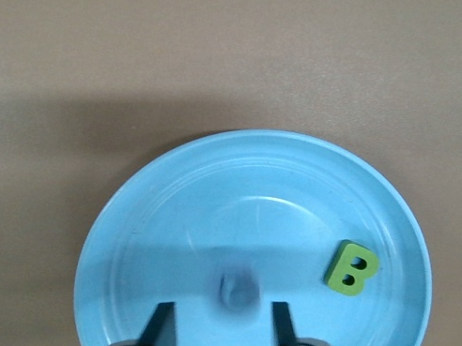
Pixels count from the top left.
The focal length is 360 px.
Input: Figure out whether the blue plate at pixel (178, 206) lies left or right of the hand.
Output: left
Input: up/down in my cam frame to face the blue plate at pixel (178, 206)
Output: up
